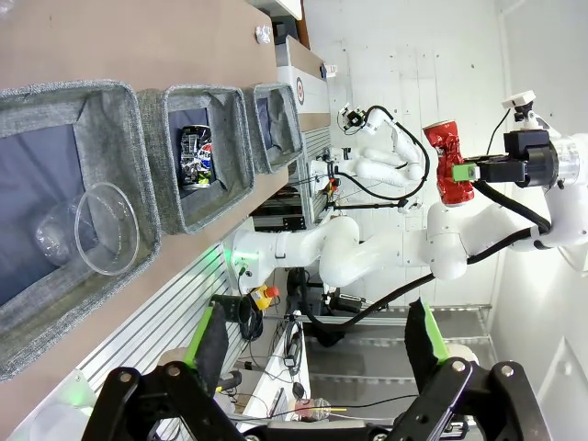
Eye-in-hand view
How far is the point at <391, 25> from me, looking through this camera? around 322.4 centimetres
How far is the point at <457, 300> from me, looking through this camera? around 402.2 centimetres
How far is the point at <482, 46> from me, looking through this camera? around 299.0 centimetres
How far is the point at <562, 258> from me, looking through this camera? around 212.8 centimetres
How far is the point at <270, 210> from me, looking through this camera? around 241.8 centimetres
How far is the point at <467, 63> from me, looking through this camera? around 312.9 centimetres
